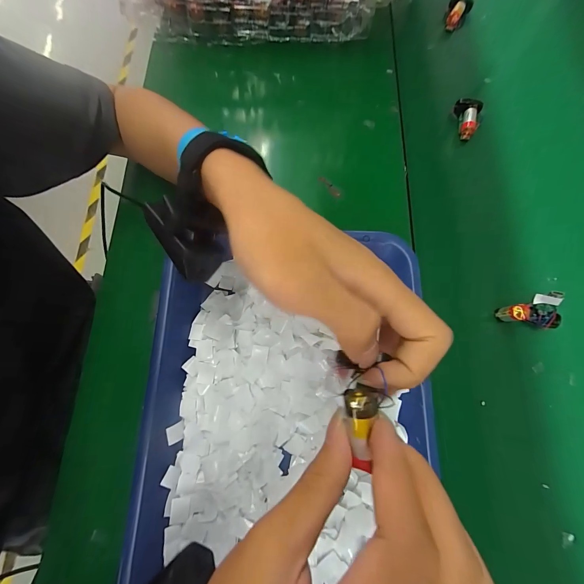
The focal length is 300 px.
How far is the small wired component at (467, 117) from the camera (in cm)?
38.5
